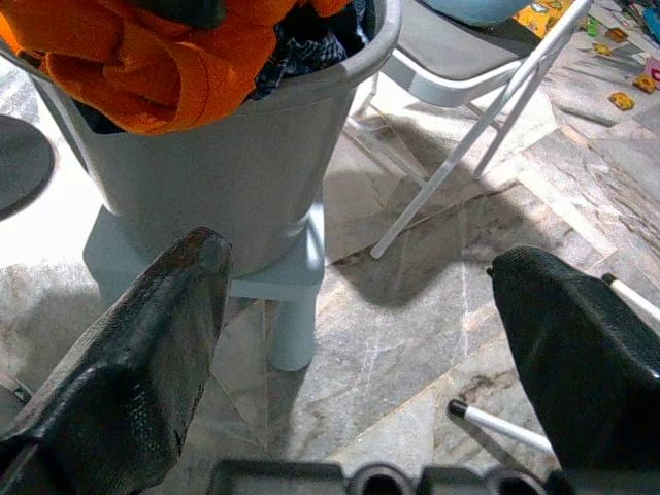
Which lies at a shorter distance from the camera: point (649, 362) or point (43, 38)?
point (649, 362)
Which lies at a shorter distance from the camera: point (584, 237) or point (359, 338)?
point (359, 338)
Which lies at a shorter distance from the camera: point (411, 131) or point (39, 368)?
point (39, 368)
